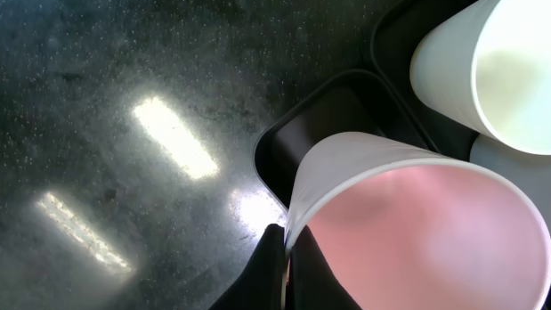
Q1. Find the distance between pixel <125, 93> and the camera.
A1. 7.9 inches

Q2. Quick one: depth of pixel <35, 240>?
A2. 8.6 inches

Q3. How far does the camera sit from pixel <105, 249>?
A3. 8.8 inches

